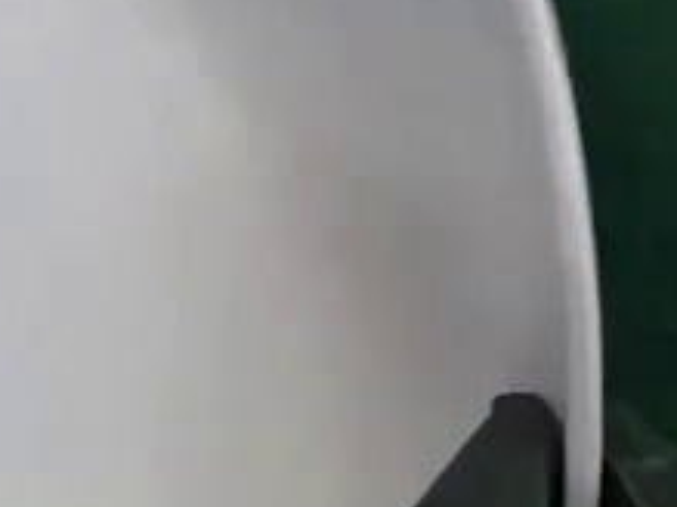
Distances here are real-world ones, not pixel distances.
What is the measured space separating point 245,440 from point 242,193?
0.03m

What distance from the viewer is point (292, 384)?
13.0 centimetres

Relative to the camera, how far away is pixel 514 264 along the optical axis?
0.350 ft

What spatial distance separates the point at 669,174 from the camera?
14.9 centimetres

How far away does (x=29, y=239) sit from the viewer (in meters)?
0.14

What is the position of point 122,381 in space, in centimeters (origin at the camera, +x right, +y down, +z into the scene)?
(-2.8, 1.7, 13.8)

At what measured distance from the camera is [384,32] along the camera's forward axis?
4.52 inches

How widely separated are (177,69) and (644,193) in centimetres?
7.0

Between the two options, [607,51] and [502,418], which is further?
[607,51]

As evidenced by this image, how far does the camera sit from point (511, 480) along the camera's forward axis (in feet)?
0.27

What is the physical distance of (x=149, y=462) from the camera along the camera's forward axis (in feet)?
0.45

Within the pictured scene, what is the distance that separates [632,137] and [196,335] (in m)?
0.07

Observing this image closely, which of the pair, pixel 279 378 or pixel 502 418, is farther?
pixel 279 378

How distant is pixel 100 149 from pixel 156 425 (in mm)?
37

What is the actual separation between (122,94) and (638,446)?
82 mm

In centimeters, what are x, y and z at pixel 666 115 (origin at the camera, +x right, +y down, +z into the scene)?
(5.0, -2.1, 14.9)

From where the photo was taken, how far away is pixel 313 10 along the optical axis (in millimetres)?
121

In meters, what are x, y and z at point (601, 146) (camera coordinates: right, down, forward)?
(0.041, -0.016, 0.151)

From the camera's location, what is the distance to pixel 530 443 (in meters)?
0.09
